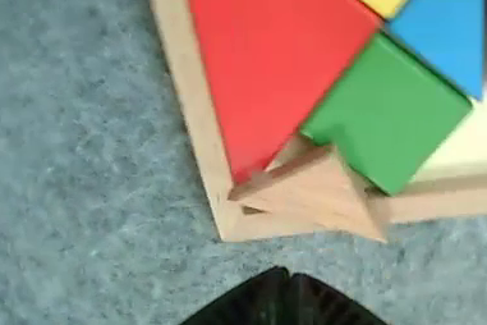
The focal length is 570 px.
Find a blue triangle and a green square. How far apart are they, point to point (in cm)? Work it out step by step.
Blue triangle: at (439, 23), depth ≈ 14.8 cm
Green square: at (387, 113), depth ≈ 16.0 cm
Difference across the image ≈ 2.5 cm
Depth difference = 16.0 − 14.8 = 1.2 cm
Total distance = √(difference across the image² + depth difference²) = √(2.5² + 1.2²) = 2.8 cm
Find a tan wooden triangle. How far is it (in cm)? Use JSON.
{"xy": [315, 188], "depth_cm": 16.8}
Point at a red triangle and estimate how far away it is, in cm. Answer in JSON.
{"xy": [280, 30], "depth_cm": 15.2}
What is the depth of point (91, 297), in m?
0.21
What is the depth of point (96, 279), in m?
0.20
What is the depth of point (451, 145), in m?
0.17
